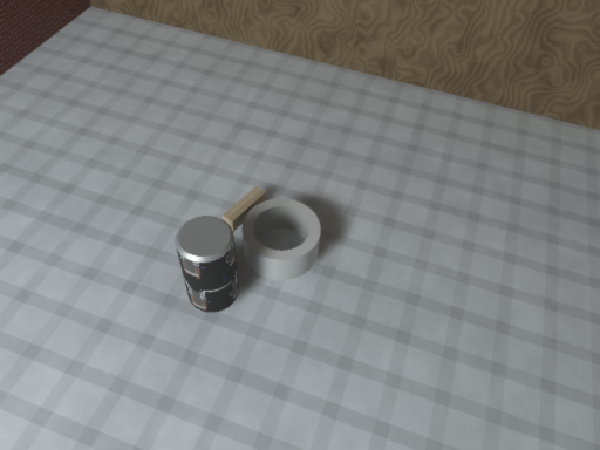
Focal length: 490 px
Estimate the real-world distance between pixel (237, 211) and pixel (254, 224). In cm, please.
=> 4.9 cm
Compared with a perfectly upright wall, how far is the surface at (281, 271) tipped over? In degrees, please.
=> 0 degrees
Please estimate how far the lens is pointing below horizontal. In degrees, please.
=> 51 degrees
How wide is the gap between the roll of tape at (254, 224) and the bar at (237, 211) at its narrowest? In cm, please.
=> 2.0 cm
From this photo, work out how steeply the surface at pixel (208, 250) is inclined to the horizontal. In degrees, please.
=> 2 degrees
